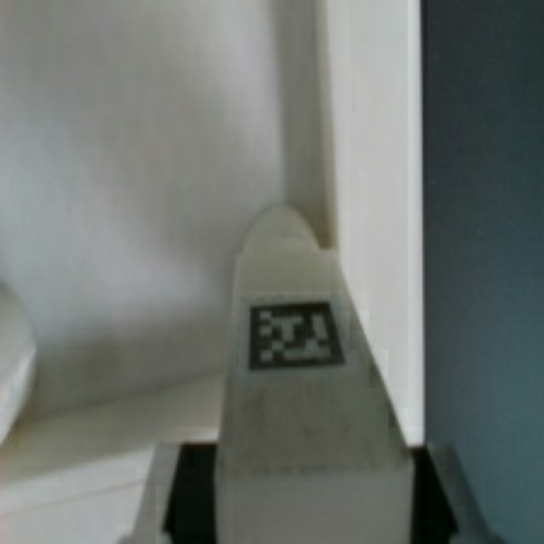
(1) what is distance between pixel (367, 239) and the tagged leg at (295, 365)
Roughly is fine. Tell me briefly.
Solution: Straight-line distance, pixel (367, 239) to the tagged leg at (295, 365): 6 cm.
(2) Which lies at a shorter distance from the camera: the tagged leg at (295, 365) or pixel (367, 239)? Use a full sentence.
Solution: Of the two, the tagged leg at (295, 365) and pixel (367, 239), the one nearest the camera is the tagged leg at (295, 365).
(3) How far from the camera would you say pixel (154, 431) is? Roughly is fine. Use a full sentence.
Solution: From where the picture was taken, pixel (154, 431) is about 14 cm away.
